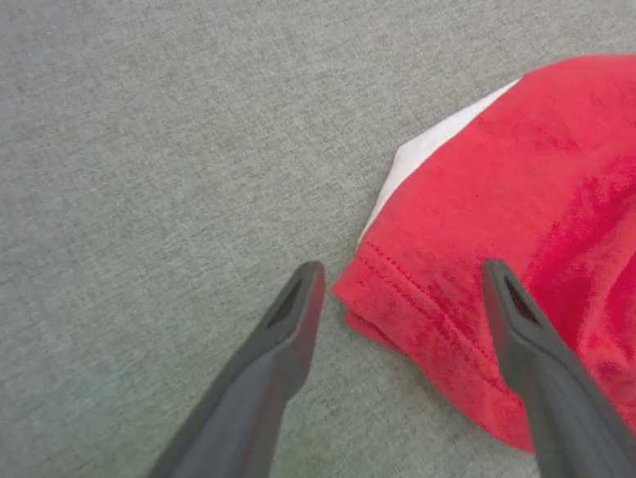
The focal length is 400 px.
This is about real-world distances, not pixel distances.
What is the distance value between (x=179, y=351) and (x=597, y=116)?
17.5cm

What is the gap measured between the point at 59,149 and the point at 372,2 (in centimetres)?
14.0

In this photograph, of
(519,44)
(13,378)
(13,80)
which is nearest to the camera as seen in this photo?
(13,378)

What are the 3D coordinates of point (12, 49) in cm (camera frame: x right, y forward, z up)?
(-10.7, 16.0, 6.7)

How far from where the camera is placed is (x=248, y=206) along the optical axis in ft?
0.493

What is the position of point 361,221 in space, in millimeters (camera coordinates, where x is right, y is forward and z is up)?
(16, 152, 7)

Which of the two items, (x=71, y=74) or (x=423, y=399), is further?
(x=71, y=74)

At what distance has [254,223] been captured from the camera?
14.8 cm

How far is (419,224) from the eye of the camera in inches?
4.86

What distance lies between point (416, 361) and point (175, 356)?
0.076 meters

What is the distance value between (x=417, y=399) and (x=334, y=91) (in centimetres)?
12.4

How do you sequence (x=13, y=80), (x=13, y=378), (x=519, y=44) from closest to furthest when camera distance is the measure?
1. (x=13, y=378)
2. (x=13, y=80)
3. (x=519, y=44)

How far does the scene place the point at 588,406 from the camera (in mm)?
59

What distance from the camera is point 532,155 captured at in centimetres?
14.2

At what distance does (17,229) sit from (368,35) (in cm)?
14.9

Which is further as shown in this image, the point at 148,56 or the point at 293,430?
the point at 148,56

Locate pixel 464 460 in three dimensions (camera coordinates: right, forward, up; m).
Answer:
(0.050, 0.132, -0.077)

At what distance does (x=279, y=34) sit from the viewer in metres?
0.174

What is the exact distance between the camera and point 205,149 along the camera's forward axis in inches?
6.09

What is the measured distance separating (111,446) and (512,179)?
154 millimetres

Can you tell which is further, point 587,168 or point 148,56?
point 148,56

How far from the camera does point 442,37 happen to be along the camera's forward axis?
184 millimetres

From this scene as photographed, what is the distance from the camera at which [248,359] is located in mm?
79
